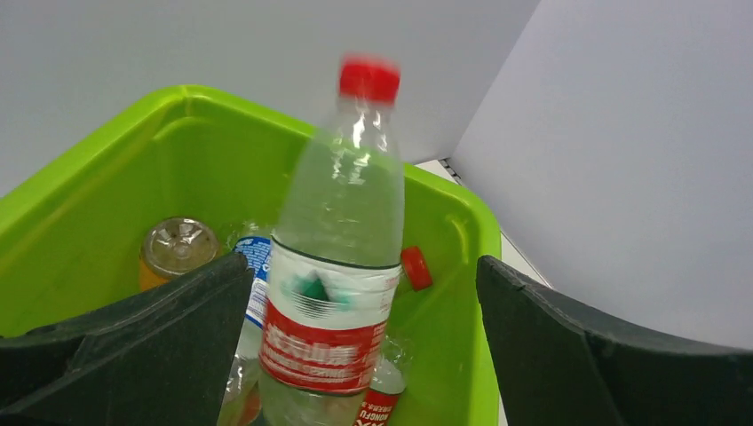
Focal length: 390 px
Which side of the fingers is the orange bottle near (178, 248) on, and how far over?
15.7 cm to the left
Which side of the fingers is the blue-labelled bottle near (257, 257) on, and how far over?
8.7 cm to the left
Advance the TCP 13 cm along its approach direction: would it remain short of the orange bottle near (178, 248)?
no
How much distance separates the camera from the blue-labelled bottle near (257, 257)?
29.9 cm
